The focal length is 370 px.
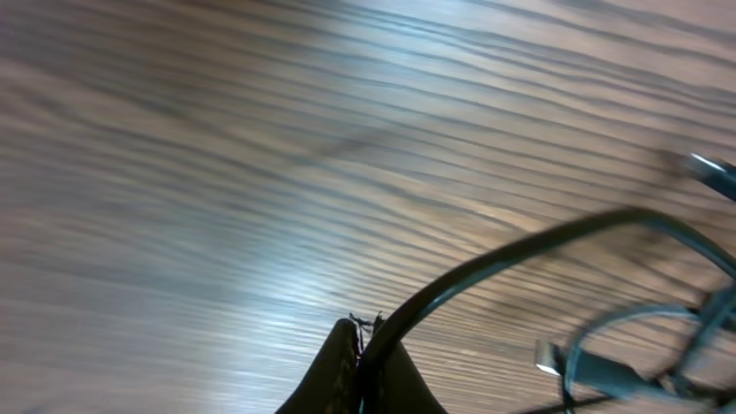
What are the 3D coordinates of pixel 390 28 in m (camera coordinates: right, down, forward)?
(0.007, -0.061, 0.127)

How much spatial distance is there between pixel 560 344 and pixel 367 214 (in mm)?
148

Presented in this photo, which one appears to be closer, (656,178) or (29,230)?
(29,230)

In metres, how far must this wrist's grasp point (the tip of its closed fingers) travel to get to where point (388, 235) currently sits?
0.073

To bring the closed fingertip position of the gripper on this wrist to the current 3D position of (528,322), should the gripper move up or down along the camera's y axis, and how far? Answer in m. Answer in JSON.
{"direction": "down", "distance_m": 0.029}

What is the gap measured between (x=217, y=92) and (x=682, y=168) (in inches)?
8.05

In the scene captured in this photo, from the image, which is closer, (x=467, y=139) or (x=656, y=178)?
(x=467, y=139)

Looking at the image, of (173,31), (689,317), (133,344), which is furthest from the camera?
(689,317)

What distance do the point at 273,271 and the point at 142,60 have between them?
9.4 cm

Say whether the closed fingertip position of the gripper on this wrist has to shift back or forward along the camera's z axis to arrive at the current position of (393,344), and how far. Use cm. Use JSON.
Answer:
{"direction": "back", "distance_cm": 1.7}

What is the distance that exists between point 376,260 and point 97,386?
15.0cm

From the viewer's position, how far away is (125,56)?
11.9 cm

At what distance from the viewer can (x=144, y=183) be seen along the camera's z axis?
13.8cm

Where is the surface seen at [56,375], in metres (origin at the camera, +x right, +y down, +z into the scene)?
(-0.146, 0.078, 0.173)

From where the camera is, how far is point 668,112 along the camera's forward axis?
0.158 meters

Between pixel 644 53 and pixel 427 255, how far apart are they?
119mm

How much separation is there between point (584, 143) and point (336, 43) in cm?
11.2

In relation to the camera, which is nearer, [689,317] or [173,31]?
[173,31]

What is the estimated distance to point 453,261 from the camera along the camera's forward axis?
0.177m

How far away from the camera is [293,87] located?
132 millimetres

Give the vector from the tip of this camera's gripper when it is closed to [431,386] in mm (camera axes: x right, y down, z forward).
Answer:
(37, 71, 121)

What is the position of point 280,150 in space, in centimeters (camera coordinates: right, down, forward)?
(-3.3, -2.2, 14.1)

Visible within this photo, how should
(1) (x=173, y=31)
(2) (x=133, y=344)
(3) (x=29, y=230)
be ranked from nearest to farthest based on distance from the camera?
(1) (x=173, y=31) → (3) (x=29, y=230) → (2) (x=133, y=344)

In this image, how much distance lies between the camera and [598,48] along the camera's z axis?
141 millimetres

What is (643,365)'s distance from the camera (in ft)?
0.781

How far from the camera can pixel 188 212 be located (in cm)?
14.6

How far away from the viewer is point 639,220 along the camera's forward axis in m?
0.183
